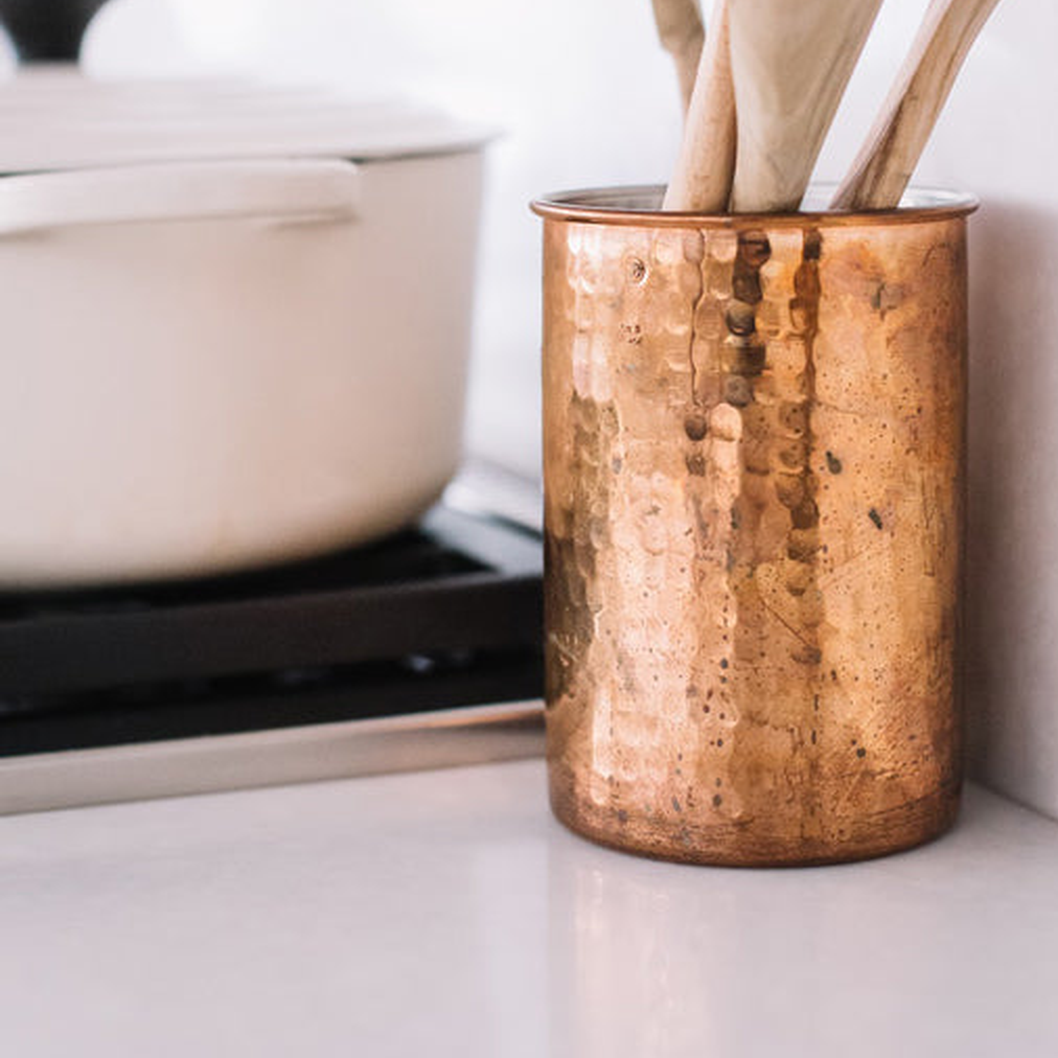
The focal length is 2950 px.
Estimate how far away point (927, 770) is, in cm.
81.7
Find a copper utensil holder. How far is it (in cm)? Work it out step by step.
Location: (753, 527)
Edge pixels: (747, 220), (760, 860)
Span in the image = √((760 - 747)² + (860 - 220)²) = 640 px
Real span ≈ 17.2 cm
Distance from the camera = focal length × real span / span in the image = 2950 × 17.2 / 640 = 79.3 cm
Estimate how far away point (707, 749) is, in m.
0.795
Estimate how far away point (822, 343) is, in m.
0.783
